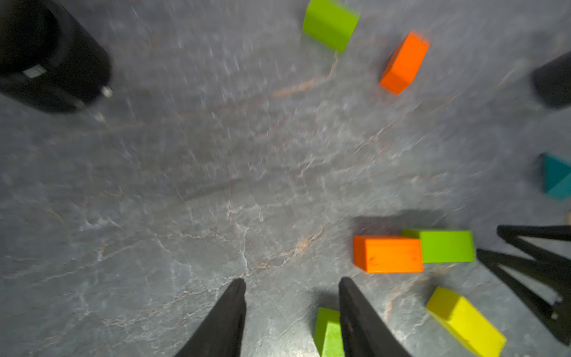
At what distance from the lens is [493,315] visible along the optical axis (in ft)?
0.760

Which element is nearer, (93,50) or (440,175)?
(93,50)

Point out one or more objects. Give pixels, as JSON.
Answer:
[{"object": "teal triangle", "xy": [558, 176]}]

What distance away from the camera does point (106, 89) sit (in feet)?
0.704

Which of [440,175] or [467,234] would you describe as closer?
[467,234]

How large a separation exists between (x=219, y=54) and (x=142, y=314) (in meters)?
0.269

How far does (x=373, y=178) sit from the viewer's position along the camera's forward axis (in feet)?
0.787

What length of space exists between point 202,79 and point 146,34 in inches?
3.24

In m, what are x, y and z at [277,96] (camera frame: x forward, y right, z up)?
(0.242, -0.013, 0.090)

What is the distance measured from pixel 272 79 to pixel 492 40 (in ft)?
1.129

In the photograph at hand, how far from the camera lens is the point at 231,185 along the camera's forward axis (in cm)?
21.7

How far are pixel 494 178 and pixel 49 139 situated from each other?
1.693 ft

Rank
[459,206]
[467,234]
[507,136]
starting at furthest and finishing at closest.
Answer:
[507,136] > [459,206] > [467,234]

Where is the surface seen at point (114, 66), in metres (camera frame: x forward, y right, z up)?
(0.222, -0.192, 0.114)

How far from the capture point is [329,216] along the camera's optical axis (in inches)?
8.86

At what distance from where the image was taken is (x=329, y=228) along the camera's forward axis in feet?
0.731

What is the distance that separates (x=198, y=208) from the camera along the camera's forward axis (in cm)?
20.9

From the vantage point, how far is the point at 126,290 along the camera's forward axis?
7.44 inches
